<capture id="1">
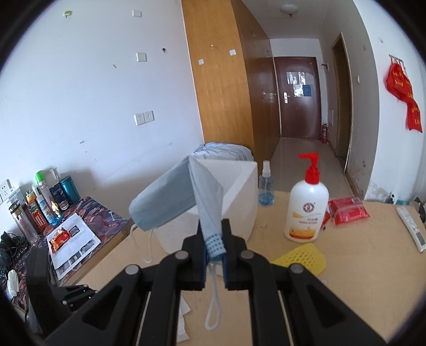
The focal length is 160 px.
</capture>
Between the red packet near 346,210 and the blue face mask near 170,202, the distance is 41.2 cm.
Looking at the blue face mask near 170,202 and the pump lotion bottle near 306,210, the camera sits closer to the blue face mask.
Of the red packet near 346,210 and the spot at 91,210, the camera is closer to the red packet near 346,210.
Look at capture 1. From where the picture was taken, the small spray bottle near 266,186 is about 42.2 cm away.
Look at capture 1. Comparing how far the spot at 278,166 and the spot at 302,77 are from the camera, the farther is the spot at 302,77.
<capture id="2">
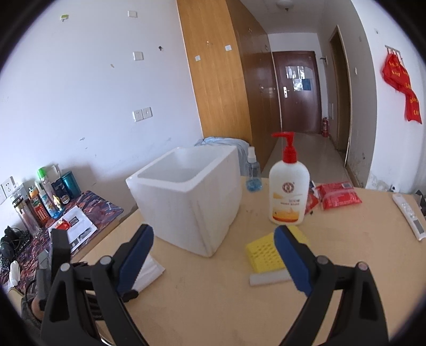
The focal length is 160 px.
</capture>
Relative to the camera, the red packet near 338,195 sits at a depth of 31.2 cm.
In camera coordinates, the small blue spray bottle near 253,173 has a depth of 43.9 cm.
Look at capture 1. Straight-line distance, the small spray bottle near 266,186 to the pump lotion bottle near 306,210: 16.7 cm.
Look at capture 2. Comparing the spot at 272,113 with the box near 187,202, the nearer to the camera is the box near 187,202.
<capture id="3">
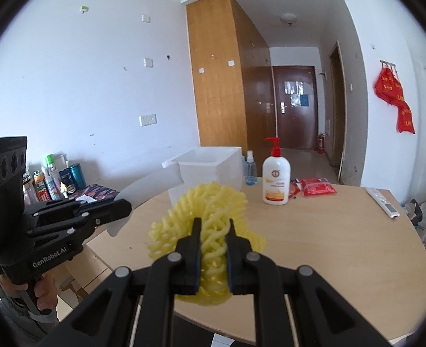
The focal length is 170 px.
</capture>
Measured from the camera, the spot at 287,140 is 385.6 cm away.
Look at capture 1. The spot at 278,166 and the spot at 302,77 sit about 237.5 cm from each other.
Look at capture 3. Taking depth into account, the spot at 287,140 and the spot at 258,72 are 211.5 cm apart.
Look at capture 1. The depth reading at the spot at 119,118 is 90.7 cm.
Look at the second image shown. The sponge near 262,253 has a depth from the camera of 24.0 cm.
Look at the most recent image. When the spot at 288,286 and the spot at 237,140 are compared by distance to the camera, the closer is the spot at 288,286.
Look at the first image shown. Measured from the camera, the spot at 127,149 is 101.1 cm away.
